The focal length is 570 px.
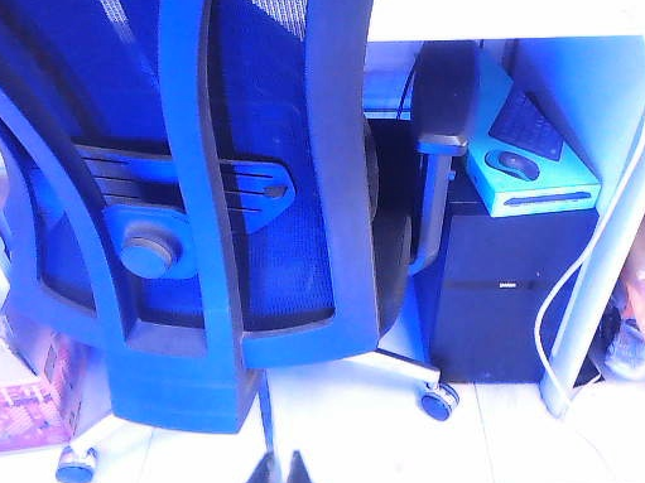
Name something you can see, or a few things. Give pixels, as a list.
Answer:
- white cable (556, 291)
- black computer tower (510, 300)
- cyan box (534, 168)

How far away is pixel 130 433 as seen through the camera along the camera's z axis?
3.792 feet

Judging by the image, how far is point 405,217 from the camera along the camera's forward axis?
2.727ft

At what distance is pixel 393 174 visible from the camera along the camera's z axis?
0.910m

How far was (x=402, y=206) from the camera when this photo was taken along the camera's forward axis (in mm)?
851
